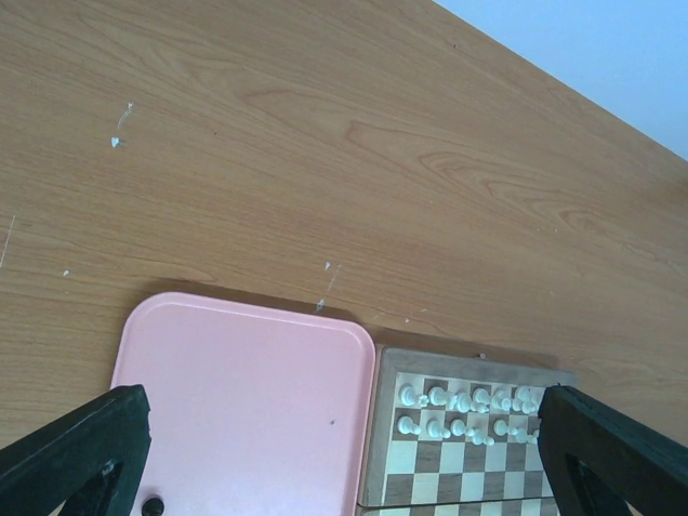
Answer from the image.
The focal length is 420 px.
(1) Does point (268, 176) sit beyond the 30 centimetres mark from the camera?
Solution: Yes.
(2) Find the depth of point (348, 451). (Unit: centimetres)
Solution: The depth is 39.4 centimetres.
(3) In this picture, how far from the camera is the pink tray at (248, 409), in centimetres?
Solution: Maybe 35.6 centimetres.
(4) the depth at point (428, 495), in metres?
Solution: The depth is 0.406 metres.
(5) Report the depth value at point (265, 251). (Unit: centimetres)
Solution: It's roughly 37.6 centimetres from the lens.
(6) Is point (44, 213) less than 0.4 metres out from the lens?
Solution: Yes.
